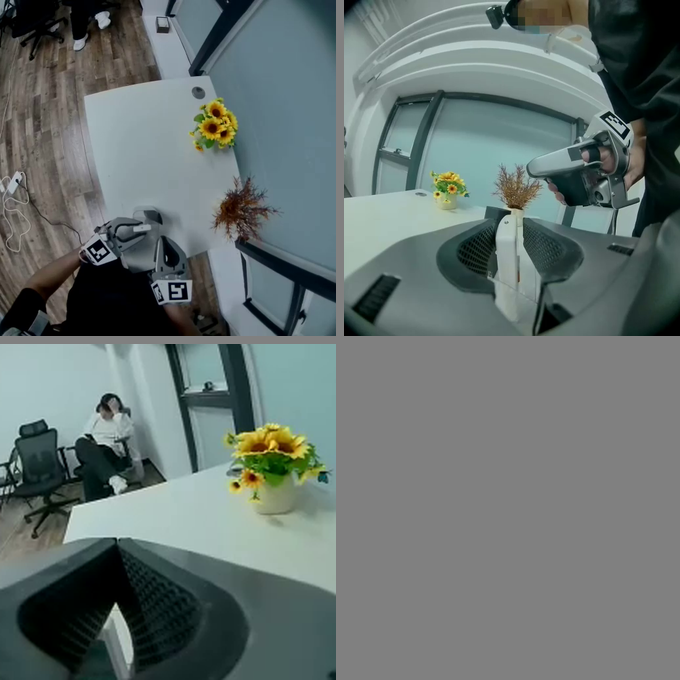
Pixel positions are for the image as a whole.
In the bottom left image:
* **camera range gap the spot at pixel [28, 359] over the spot at pixel [326, 461]:** 1.21 m
* **viewer distance to the spot at pixel [2, 533]:** 2.19 m
* **estimated depth of the spot at pixel [234, 468]:** 0.71 m
* **the spot at pixel [135, 359] camera distance:** 1.79 m
* **real distance the spot at pixel [135, 359] to the spot at pixel [234, 468]:** 1.75 m
